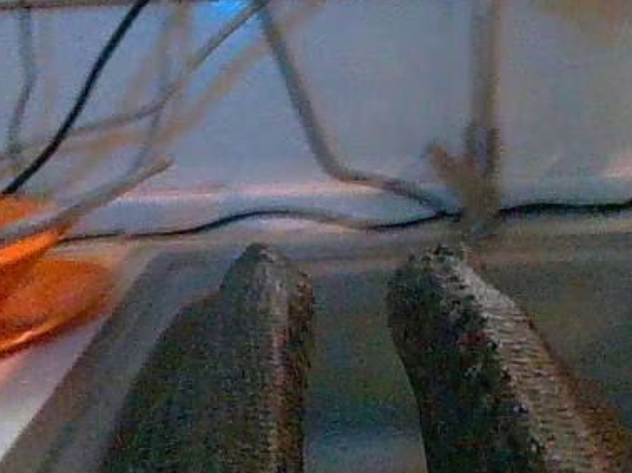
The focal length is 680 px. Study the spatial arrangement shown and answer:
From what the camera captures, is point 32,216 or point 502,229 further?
point 502,229

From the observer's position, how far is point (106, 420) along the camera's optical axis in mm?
307

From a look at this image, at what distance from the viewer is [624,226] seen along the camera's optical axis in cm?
55.8

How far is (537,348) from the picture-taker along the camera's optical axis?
0.07 meters

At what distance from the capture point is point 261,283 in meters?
0.09

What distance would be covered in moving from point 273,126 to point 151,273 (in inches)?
6.41

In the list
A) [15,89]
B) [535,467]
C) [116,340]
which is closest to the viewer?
[535,467]

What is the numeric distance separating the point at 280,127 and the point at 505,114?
0.638 ft

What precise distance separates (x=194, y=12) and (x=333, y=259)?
0.739ft

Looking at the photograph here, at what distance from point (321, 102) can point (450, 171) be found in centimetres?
12.6

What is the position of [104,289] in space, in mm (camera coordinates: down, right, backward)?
(34, -136, -430)

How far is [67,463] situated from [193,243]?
29.4 centimetres

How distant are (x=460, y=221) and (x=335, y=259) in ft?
0.41

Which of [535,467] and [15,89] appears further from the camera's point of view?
[15,89]

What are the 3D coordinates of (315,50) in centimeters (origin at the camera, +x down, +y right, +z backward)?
(-15.1, -0.1, -54.4)

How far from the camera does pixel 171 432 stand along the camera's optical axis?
6.7cm

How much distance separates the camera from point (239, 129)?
0.56m

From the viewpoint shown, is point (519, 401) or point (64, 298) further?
point (64, 298)

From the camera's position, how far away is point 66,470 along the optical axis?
0.878 ft

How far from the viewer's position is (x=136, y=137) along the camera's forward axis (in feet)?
1.84

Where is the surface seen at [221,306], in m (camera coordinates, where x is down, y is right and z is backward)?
(0.009, -0.012, -0.088)

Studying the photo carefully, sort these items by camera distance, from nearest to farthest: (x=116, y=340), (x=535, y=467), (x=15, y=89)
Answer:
(x=535, y=467)
(x=116, y=340)
(x=15, y=89)

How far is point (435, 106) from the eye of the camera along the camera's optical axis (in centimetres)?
55.8
